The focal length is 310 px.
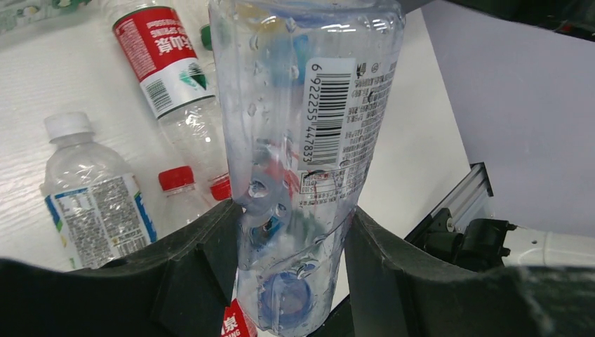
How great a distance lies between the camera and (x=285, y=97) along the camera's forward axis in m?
0.081

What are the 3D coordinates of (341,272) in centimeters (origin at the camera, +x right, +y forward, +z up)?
(6.0, 46.0, -15.1)

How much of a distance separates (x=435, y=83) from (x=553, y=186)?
354mm

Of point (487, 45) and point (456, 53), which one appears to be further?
point (456, 53)

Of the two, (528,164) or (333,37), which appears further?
(528,164)

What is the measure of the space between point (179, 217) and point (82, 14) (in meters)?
0.220

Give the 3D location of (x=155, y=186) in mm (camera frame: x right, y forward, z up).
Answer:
(-154, 319, -15)

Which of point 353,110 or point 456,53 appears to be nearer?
point 353,110

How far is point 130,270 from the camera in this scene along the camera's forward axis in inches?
2.53

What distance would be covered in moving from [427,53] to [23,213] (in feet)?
2.338

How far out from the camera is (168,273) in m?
0.069

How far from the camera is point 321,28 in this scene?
2.68 inches

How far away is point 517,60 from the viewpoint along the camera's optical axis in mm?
619

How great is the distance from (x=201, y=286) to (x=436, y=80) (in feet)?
2.310

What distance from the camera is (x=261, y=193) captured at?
4.29 inches

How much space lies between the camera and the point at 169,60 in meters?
0.279

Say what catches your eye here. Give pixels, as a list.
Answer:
- clear bottle (309, 105)

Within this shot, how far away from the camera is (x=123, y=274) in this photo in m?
0.057
